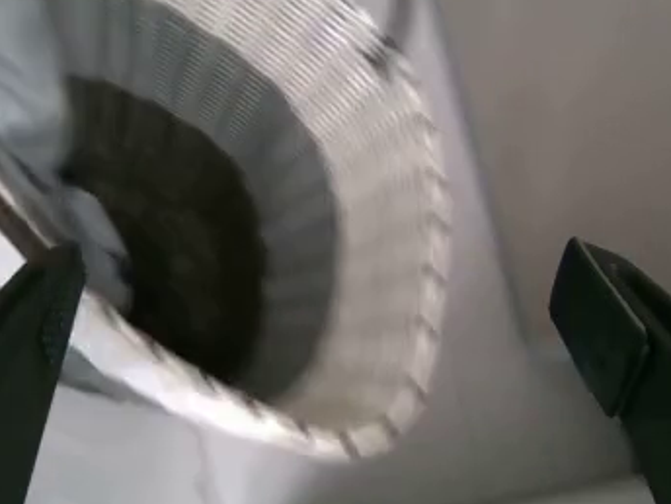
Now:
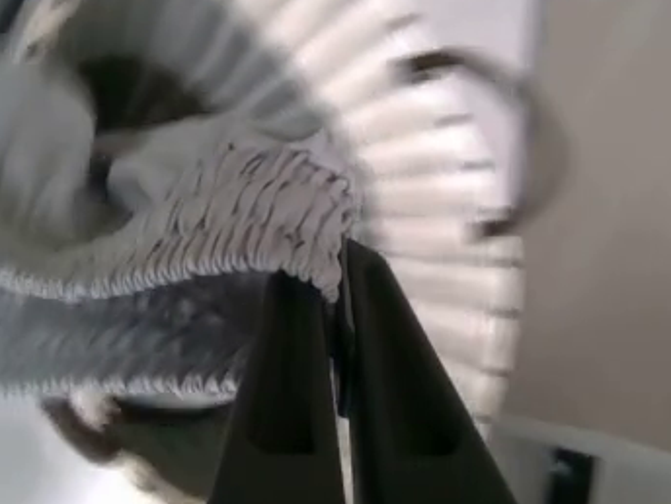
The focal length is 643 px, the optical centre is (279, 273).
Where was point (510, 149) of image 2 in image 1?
[448, 106]
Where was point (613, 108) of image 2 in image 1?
[522, 32]
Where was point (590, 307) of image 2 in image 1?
[572, 209]
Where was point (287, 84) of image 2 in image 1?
[184, 32]
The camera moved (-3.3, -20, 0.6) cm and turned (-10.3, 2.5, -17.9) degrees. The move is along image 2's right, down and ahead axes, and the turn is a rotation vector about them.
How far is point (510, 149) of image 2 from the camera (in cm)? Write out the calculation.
Match in image 1: (448, 106)
Lens distortion: small
Corrected for the turn = (448, 106) rotated by (10.3, -2.5, 17.9) degrees = (491, 40)
Parallax in y = 40 − 149 = -109 px
Pixels from centre = 40 − 273 = -233 px
Depth = (focal length × move down − pixels from centre × move ahead) ÷ parallax = (643 × (-20) − (-233) × 0.6) ÷ (-109) = (-12860 − (-139.8)) ÷ (-109) = -12720.2 ÷ (-109) = 116.7 cm
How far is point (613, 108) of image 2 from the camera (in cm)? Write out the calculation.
Match in image 1: (522, 32)
Lens distortion: small
Corrected for the turn = (522, 32) rotated by (10.3, -2.5, 17.9) degrees = (592, -12)
Parallax in y = -12 − 108 = -120 px
Pixels from centre = -12 − 273 = -285 px
Depth = (focal length × move down − pixels from centre × move ahead) ÷ parallax = (643 × (-20) − (-285) × 0.6) ÷ (-120) = (-12860 − (-171)) ÷ (-120) = -12689 ÷ (-120) = 105.7 cm
